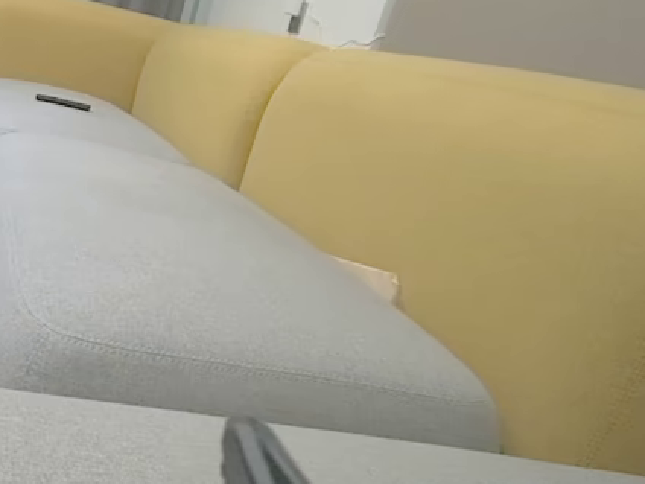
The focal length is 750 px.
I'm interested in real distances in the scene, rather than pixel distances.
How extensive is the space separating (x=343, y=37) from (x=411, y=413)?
1609 mm

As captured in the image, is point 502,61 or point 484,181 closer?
point 484,181

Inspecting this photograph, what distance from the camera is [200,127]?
6.886 feet

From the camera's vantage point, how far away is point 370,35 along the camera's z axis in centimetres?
212.1

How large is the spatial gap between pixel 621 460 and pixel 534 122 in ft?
1.404

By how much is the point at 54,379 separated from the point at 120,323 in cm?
8.8

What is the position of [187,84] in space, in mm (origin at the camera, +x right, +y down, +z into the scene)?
(-396, -470, 2305)

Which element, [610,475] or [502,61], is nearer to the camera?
[610,475]

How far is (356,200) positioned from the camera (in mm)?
1352

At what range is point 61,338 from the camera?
0.653 meters

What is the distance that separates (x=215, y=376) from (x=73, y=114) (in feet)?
4.605

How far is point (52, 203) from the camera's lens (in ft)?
3.285

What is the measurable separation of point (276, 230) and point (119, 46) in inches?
72.53

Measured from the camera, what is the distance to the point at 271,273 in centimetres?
96.0

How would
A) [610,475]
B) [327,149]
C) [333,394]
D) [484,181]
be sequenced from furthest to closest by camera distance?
1. [327,149]
2. [484,181]
3. [333,394]
4. [610,475]

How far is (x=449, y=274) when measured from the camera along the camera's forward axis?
1.096m

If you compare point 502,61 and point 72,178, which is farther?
point 502,61

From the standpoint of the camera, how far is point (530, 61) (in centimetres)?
160.1

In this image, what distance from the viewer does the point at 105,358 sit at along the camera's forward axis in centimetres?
65.8

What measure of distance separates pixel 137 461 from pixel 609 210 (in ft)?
2.183

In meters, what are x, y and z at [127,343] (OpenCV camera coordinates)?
(-0.175, 0.090, 0.677)

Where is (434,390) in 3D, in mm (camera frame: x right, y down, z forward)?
(115, 158, 847)

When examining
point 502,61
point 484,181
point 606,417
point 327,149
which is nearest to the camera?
point 606,417
